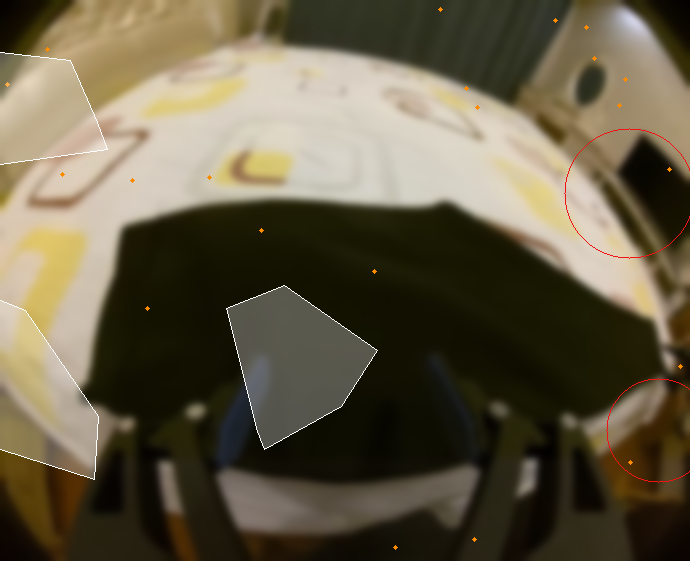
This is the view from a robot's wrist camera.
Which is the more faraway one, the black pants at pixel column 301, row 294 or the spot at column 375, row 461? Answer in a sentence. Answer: Depth comparison of the black pants at pixel column 301, row 294 and the spot at column 375, row 461: the farther is the black pants at pixel column 301, row 294.
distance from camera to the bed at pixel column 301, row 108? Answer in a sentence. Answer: The bed at pixel column 301, row 108 is at a depth of 39.5 centimeters.
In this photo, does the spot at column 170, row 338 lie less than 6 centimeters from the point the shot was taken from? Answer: No.
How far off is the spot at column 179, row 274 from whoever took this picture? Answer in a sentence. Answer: From the viewpoint of this photo, the spot at column 179, row 274 is 16.7 centimeters away.
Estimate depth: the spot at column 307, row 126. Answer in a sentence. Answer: The z-distance from the camera to the spot at column 307, row 126 is 35.2 centimeters.
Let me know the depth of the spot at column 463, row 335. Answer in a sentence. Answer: Relative to the camera, the spot at column 463, row 335 sits at a depth of 18.1 centimeters.
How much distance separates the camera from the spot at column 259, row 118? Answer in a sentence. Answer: From the lens, the spot at column 259, row 118 is about 35.0 centimeters away.
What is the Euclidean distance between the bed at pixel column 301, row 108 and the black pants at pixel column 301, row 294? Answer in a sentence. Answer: From the bed at pixel column 301, row 108 to the black pants at pixel column 301, row 294 it is 39.9 centimeters.
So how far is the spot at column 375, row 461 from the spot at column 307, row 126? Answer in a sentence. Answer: The distance separating the spot at column 375, row 461 and the spot at column 307, row 126 is roughly 42.2 centimeters.
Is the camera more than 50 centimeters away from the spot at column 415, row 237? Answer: No.
